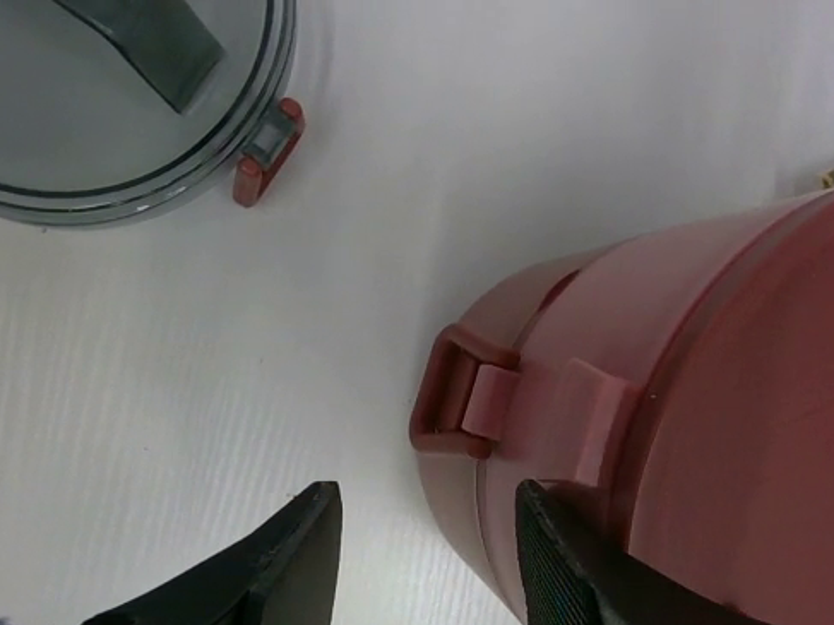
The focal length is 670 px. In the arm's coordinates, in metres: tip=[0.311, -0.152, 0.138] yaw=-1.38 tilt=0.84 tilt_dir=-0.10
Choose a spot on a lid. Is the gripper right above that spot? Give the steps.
Lid: pixel (36, 107)
Going straight down, the gripper lands at: (336, 438)
Offset right in the picture: about -0.097 m
Offset up in the picture: about 0.111 m
Picture right, in the arm's axes = (cos(yaw), sin(yaw)) = (cos(-1.38), sin(-1.38)) = (0.190, -0.982)
Picture up, in the arm's axes = (-sin(yaw), cos(yaw)) = (0.982, 0.190)
Move = offset right * picture right + offset up * picture up = -0.097 * (0.190, -0.982) + 0.111 * (0.982, 0.190) = (0.091, 0.116) m
Goal = tip + move = (0.311, -0.152) + (0.091, 0.116) = (0.402, -0.036) m
Length of the move = sqrt(0.091^2 + 0.116^2) = 0.147 m
Lined up (within 0.02 m)? 0.147 >= 0.02, so no
